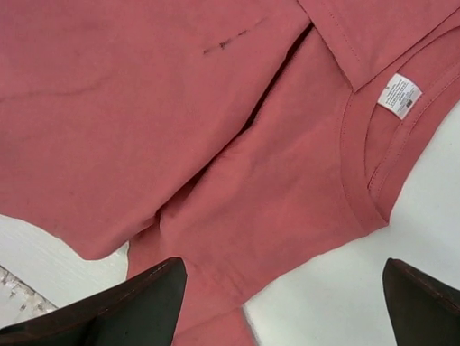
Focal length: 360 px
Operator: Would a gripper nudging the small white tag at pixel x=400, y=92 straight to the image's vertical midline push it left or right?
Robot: left
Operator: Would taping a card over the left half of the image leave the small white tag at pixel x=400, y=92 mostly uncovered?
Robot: yes
